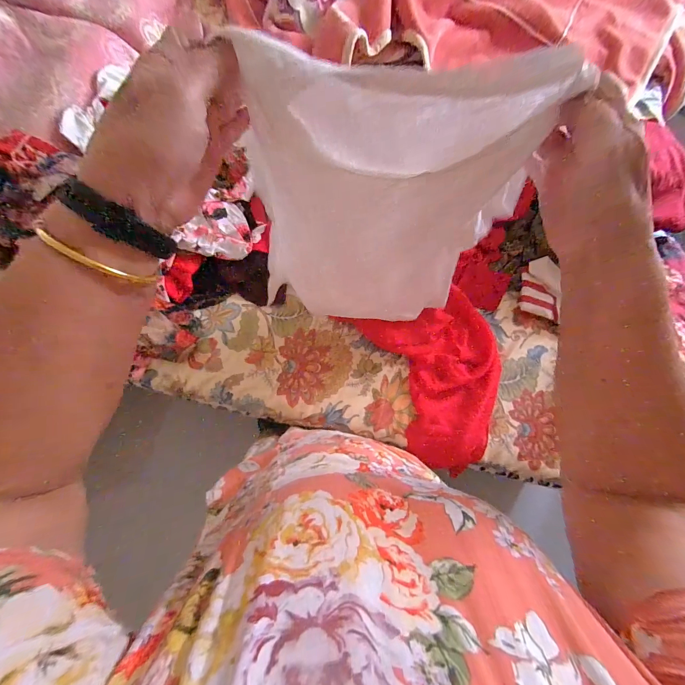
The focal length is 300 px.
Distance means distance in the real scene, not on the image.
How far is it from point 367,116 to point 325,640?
360mm

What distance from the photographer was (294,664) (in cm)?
14.3

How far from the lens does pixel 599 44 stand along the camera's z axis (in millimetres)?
900

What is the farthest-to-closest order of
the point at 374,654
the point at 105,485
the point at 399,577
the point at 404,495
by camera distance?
the point at 105,485 > the point at 404,495 > the point at 399,577 > the point at 374,654

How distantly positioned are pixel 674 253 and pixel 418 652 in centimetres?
96.2

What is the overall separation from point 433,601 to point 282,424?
0.63m

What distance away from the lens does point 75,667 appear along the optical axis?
0.14 meters

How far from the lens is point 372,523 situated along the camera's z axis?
8.63 inches

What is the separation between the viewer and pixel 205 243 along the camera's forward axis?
26.98 inches

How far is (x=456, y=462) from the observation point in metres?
0.69

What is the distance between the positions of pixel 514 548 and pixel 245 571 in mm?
186

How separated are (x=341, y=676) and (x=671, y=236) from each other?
1.01 metres

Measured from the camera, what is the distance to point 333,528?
0.21 metres

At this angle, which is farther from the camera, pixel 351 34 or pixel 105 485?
pixel 351 34

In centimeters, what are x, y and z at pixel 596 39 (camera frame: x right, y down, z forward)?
(77.3, -92.2, 90.4)

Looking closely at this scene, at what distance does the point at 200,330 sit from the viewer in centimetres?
70.0

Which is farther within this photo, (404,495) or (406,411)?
(406,411)

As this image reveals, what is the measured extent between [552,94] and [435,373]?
0.56 m

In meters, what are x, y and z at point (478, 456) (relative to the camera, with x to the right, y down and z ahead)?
(0.318, 0.267, 0.695)

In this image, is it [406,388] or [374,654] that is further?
[406,388]

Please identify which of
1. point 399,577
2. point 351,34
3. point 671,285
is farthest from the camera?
point 351,34

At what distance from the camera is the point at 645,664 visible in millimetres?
167

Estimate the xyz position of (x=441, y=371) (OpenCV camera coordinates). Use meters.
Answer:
(0.236, 0.069, 0.705)
